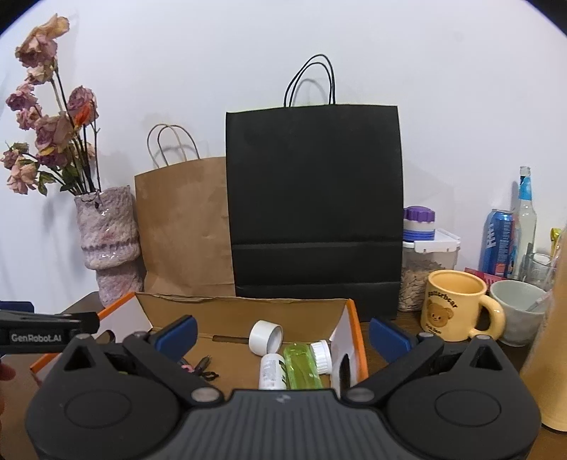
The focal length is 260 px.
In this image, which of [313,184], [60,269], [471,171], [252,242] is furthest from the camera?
[60,269]

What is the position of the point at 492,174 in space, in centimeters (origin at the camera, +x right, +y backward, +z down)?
(44.3, -41.4, -17.4)

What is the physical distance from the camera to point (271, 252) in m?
0.384

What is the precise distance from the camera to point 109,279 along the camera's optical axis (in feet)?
1.428

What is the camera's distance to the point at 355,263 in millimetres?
376

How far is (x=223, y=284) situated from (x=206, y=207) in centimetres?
13.5

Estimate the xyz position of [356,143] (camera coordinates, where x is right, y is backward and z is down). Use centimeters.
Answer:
(9.8, -33.1, -15.4)

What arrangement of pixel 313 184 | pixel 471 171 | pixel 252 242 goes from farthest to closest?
1. pixel 471 171
2. pixel 252 242
3. pixel 313 184

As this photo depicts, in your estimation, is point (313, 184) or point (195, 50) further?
point (195, 50)

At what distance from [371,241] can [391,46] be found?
0.397m

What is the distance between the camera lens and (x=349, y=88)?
1.317 feet

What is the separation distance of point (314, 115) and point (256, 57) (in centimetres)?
21.6

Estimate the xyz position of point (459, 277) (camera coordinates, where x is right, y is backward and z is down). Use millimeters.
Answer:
(278, -355, 35)

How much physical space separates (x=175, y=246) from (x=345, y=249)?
290mm

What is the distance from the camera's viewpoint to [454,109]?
38.5 cm

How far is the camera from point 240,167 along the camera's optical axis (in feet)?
1.175

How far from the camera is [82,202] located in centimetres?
37.4

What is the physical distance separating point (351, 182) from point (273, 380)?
0.268 meters

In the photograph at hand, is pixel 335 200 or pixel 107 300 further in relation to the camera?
pixel 107 300

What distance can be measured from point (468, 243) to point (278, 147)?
43.8cm

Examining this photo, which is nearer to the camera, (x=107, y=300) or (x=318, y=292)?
(x=318, y=292)

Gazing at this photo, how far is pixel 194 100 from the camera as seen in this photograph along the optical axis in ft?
1.407

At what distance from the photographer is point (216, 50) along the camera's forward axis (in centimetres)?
39.3
